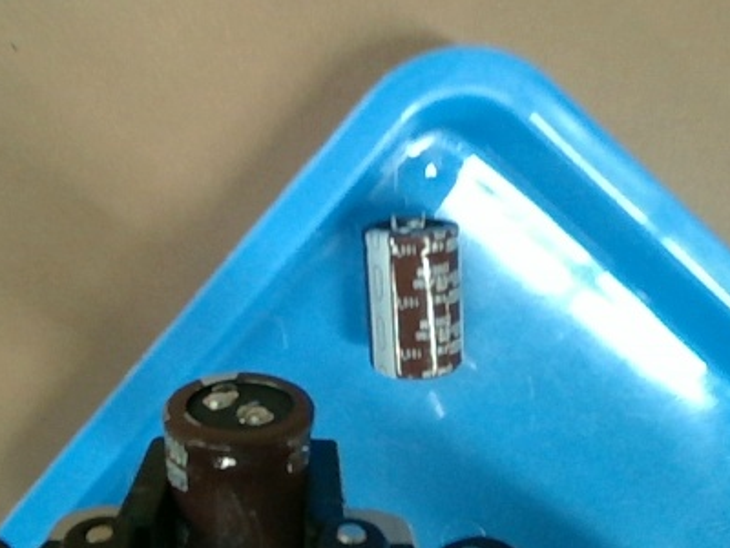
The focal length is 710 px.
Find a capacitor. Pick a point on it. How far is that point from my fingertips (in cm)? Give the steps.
Where the fingertips would meet: at (242, 505), depth: about 16.4 cm
Capacitor: at (413, 252), depth: about 20.9 cm
Forward = object depth - fingertip depth = 20.9 - 16.4 = 4.5 cm
Right of the fingertips: about 4.8 cm
Down from the fingertips: about -5.8 cm
Total distance = sqrt(forward^2 + right^2 + down^2) = sqrt(4.5^2 + 4.8^2 + (-5.8)^2) = 8.8 cm
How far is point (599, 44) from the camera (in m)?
0.23
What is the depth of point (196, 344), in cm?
21.1
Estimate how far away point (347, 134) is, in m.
0.20
